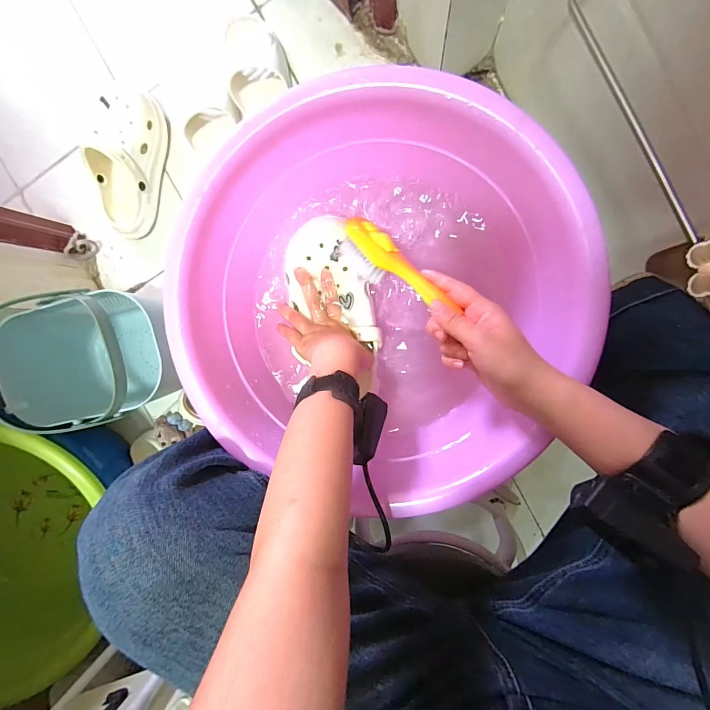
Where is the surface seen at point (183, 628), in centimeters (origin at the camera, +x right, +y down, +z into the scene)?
(-12.4, 19.8, 25.4)

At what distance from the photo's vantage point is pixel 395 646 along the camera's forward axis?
1.077ft

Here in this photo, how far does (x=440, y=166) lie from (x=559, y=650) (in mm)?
526

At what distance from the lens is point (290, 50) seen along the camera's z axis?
0.632 meters

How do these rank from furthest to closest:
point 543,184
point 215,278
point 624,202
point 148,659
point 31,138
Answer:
point 31,138 > point 624,202 > point 215,278 > point 543,184 > point 148,659

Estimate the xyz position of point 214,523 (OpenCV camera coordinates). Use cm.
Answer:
(-11.3, 13.5, 28.1)

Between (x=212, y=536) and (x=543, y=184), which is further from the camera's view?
(x=543, y=184)

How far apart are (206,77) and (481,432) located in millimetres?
875

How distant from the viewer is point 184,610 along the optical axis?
0.832ft

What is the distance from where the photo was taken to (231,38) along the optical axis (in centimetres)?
61.3

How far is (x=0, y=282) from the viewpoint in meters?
0.569

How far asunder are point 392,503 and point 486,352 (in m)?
0.181

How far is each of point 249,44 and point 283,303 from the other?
0.504 m

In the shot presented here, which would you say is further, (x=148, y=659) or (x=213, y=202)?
(x=213, y=202)

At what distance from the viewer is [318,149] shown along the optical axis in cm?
36.6

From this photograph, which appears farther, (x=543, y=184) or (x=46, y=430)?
(x=46, y=430)

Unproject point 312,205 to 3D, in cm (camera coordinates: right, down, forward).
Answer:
(-5.3, -18.8, 43.7)

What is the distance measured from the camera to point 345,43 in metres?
0.613

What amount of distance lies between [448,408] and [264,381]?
24.1 centimetres

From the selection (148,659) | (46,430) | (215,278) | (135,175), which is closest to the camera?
(148,659)

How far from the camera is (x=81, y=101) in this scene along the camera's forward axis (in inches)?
26.37

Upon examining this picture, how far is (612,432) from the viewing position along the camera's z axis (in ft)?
0.820

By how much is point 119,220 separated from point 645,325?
866mm
